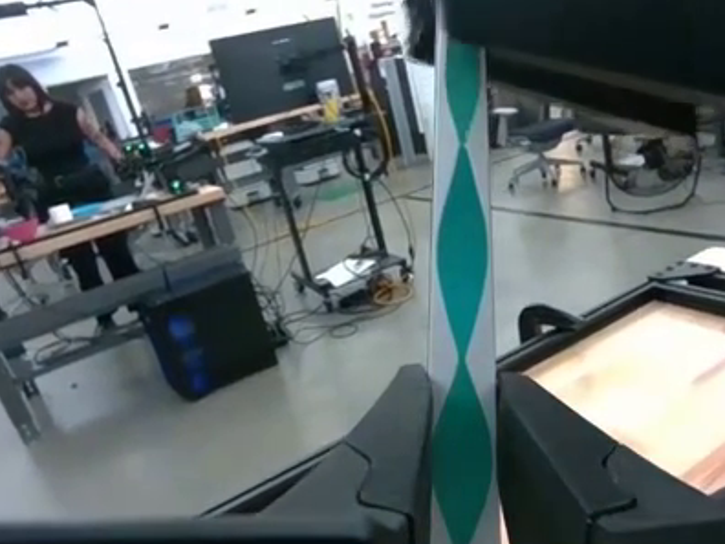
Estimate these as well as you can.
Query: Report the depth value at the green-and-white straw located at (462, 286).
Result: 10 cm
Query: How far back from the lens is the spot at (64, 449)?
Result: 256 cm
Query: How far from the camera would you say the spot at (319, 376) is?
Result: 268 cm
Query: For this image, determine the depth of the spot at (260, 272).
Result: 376 cm
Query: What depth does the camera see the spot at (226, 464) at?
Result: 219 cm
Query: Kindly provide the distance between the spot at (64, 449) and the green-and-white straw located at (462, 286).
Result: 286 cm
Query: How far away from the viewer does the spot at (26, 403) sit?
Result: 295 cm
